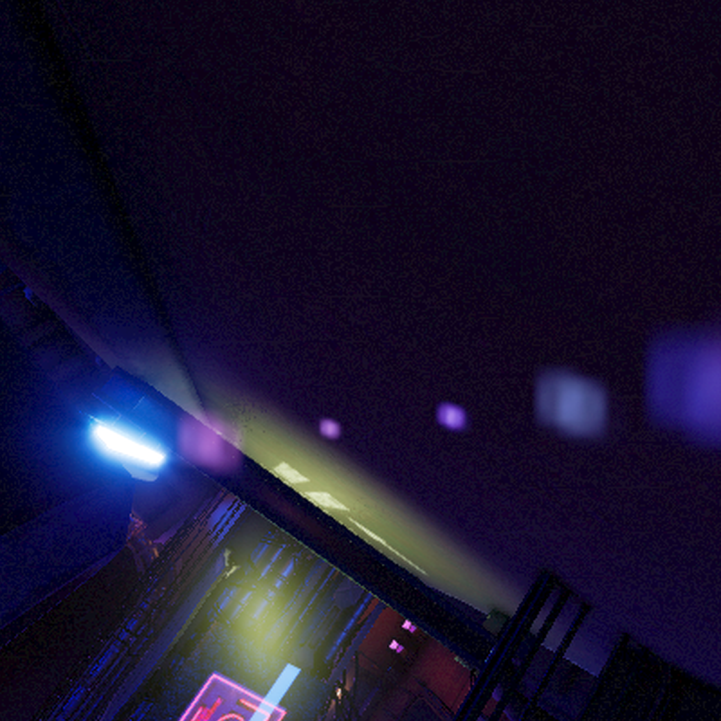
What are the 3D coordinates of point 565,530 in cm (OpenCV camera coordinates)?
(96, 80, 259)

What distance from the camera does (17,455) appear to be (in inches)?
83.5

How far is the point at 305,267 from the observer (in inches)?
78.0

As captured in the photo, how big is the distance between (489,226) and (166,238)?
190 cm

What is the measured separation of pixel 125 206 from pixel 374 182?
5.75 ft

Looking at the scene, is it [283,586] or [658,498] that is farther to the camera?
[283,586]

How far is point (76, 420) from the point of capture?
108 inches

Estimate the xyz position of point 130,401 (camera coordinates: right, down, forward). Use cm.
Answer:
(-232, 44, 594)

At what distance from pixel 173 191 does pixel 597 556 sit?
2.38m

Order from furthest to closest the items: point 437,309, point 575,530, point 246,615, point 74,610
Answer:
point 74,610 > point 246,615 > point 575,530 > point 437,309

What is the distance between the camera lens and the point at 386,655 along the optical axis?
37639mm

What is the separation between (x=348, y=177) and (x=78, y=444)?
5.92 feet

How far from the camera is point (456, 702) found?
29460 millimetres

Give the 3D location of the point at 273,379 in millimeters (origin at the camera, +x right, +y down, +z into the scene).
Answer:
(-573, 145, 3858)

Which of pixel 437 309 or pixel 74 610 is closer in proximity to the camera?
pixel 437 309

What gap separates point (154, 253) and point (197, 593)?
10.5 metres

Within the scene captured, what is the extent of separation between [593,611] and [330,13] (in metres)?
3.86

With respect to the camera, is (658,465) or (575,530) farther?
(575,530)

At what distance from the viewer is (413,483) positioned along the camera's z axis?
3856 millimetres

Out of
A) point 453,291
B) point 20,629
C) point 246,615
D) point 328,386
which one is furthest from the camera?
point 246,615

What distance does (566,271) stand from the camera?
1.16 metres

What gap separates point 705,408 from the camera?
1221mm

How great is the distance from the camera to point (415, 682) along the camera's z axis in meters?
34.9
